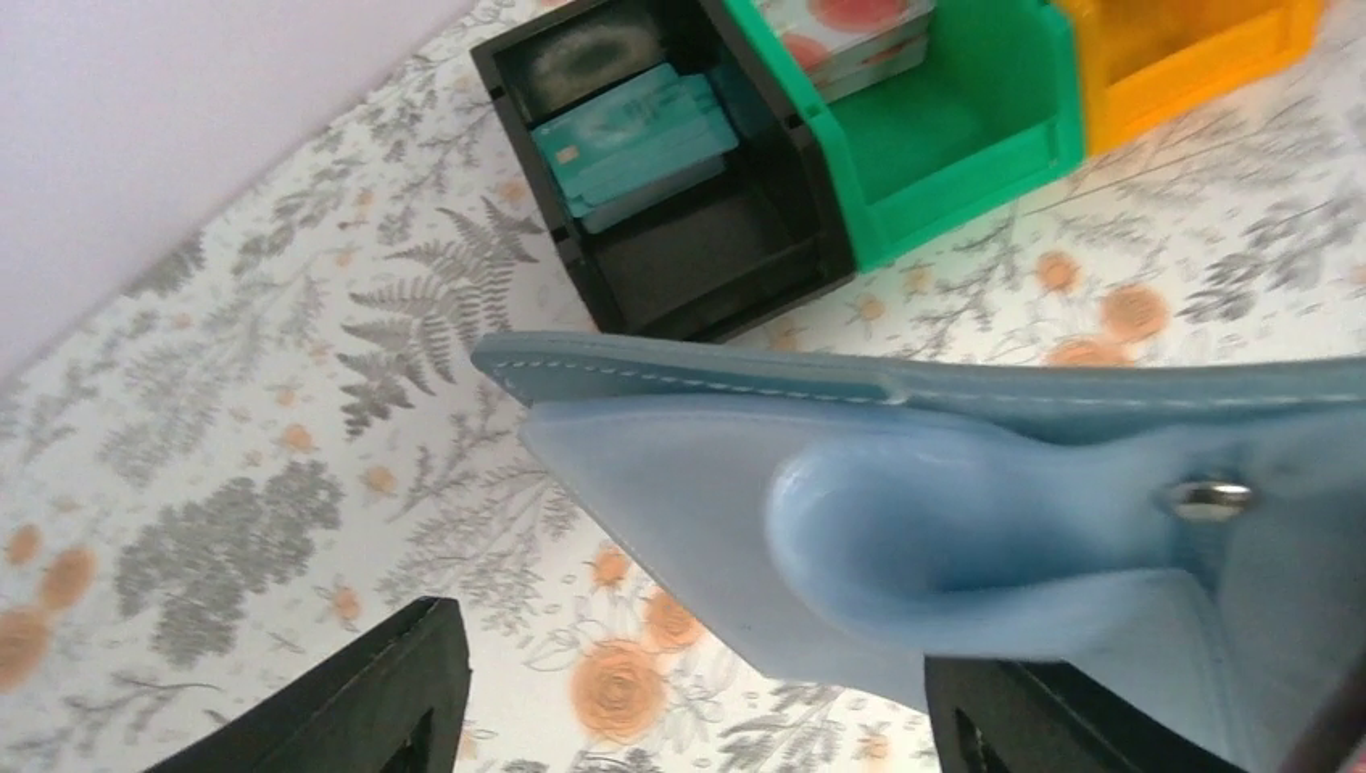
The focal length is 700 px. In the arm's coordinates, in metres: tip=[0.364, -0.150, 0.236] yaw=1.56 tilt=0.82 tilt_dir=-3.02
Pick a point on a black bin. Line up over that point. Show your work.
Black bin: at (690, 264)
Spot straight below the gripper: (776, 649)
Offset right in the image ≈ -0.035 m
Offset up in the image ≈ 0.194 m
Image right, in the arm's axes = (cos(yaw), sin(yaw)) = (cos(1.56), sin(1.56)) = (0.011, 1.000)
Image up, in the arm's axes = (-sin(yaw), cos(yaw)) = (-1.000, 0.011)
Move = offset right · image right + offset up · image up = -0.035 · (0.011, 1.000) + 0.194 · (-1.000, 0.011) = (-0.194, -0.033) m
Target = tip + move = (0.364, -0.150) + (-0.194, -0.033) = (0.170, -0.183) m
Distance to move = √((-0.194)² + (-0.033)²) = 0.197 m
Lined up before moving (within 0.02 m)? 0.197 ≥ 0.02, so no
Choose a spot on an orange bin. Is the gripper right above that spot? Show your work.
Orange bin: at (1231, 33)
Spot straight below the gripper: (776, 649)
Offset right in the image ≈ 0.226 m
Offset up in the image ≈ 0.263 m
Image right, in the arm's axes = (cos(yaw), sin(yaw)) = (cos(1.56), sin(1.56)) = (0.011, 1.000)
Image up, in the arm's axes = (-sin(yaw), cos(yaw)) = (-1.000, 0.011)
Move = offset right · image right + offset up · image up = 0.226 · (0.011, 1.000) + 0.263 · (-1.000, 0.011) = (-0.261, 0.229) m
Target = tip + move = (0.364, -0.150) + (-0.261, 0.229) = (0.103, 0.079) m
Distance to move = √((-0.261)² + 0.229²) = 0.347 m
Lined up (within 0.02 m)? 0.347 ≥ 0.02, so no
